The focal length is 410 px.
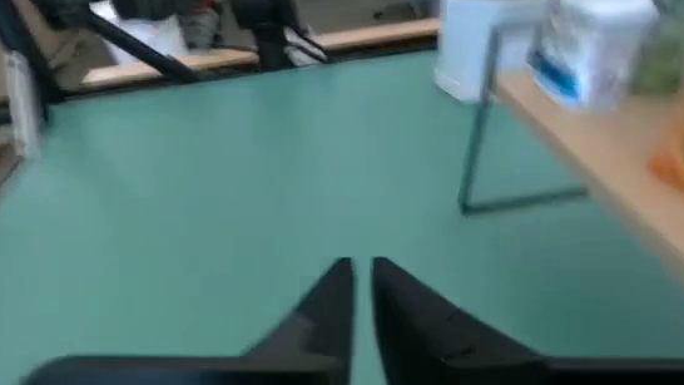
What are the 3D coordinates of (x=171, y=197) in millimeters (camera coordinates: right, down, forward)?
(-193, 6, 446)

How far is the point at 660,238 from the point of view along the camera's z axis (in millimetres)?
185

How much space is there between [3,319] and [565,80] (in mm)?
478

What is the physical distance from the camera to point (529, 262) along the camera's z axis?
35.5 cm

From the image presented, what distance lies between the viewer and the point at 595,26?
24.0 centimetres

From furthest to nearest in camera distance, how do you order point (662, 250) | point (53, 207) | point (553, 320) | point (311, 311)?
point (53, 207), point (553, 320), point (662, 250), point (311, 311)

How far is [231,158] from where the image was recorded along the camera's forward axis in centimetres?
49.6

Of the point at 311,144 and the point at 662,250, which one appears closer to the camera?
the point at 662,250

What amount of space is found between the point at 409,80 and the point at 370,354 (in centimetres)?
44.0

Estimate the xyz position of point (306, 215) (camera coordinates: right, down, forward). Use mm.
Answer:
(-37, 23, 414)

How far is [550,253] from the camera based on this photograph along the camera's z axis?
0.36 meters

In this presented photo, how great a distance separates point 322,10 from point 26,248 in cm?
329.3

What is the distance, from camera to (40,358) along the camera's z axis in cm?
30.3

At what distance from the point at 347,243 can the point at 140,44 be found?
461 millimetres

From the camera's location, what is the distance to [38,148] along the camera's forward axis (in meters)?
0.54

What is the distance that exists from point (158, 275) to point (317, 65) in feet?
1.46

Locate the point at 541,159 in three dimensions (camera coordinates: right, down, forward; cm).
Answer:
(22.1, -3.6, 46.1)

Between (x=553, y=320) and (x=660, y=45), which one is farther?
(x=553, y=320)

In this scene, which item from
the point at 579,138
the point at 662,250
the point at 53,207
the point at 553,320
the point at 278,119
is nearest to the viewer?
the point at 662,250

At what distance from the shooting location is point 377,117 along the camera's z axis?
1.803 ft

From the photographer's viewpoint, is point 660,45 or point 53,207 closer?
point 660,45

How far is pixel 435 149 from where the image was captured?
0.49 meters

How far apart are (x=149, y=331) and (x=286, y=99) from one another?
385 millimetres
